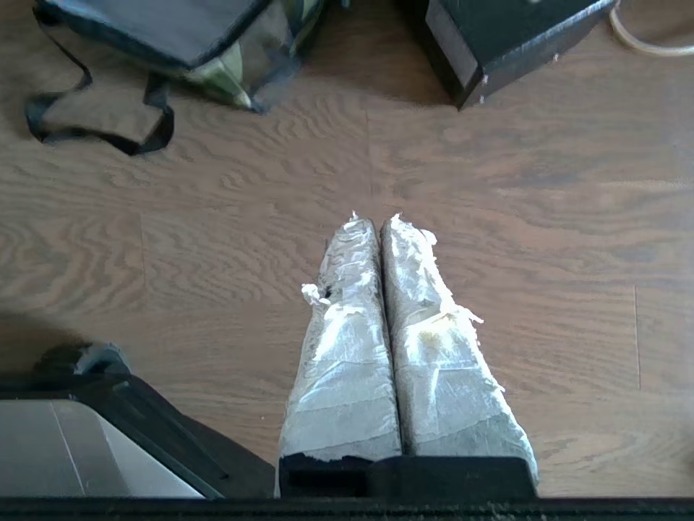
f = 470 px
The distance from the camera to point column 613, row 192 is 0.574 meters.
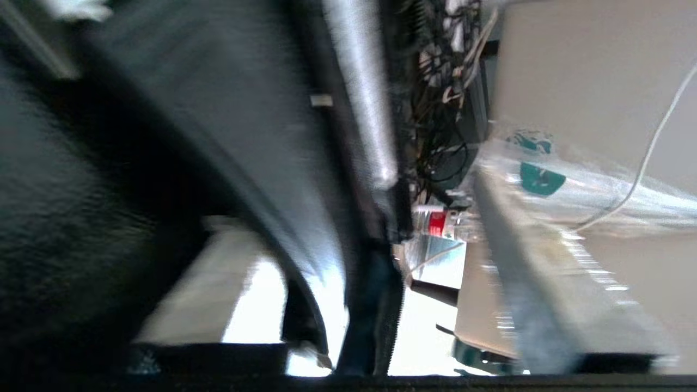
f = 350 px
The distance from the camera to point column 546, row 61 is 0.596 meters.
